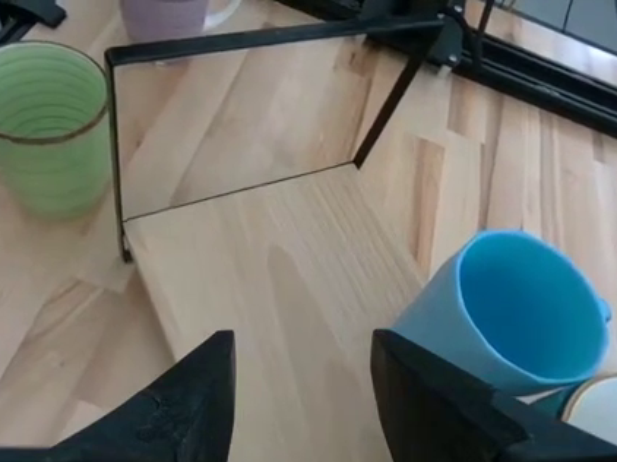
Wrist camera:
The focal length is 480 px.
Operator: Would advancing the gripper 35 centimeters along its pointing direction leave the fingertips short of the point level with the blue mug at pixel 524,313?
Robot: no
Operator: What horizontal direction, left or right, takes the board at pixel 282,294 to the green mug at pixel 35,123 in this picture?
Robot: left
Operator: Along the horizontal axis of the image, is the board at pixel 282,294 left or right of the blue mug at pixel 524,313?
Robot: left
Operator: Based on this camera view, which vertical direction (down or up) increases the gripper's clearance from the green mug at pixel 35,123?
Robot: down
